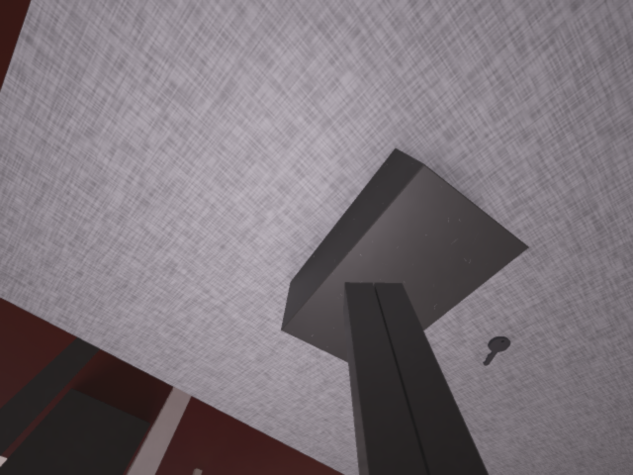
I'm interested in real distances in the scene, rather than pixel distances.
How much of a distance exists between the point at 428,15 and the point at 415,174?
12.3cm

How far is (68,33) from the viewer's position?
0.190 metres

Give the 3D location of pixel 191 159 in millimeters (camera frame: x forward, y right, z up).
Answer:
(232, -117, 73)

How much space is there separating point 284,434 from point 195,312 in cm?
31.8

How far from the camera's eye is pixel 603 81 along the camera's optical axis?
0.638 feet

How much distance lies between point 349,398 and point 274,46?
466 mm

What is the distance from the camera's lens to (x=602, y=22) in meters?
0.178

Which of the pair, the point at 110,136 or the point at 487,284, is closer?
the point at 110,136

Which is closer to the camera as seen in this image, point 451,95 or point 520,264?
point 451,95

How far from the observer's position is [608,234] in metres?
0.254

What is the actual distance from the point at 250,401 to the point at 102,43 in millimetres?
481

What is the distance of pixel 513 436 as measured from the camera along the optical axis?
43.9 cm

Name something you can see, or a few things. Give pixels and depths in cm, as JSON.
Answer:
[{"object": "box", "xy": [398, 246], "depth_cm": 18.4}, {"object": "key", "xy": [497, 347], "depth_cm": 33.0}]

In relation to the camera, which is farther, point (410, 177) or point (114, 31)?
point (114, 31)

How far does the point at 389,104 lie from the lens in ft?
0.675

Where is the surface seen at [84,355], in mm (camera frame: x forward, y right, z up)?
(982, -922, -470)

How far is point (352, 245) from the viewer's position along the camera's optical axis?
0.187 metres

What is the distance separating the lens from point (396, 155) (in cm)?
20.8
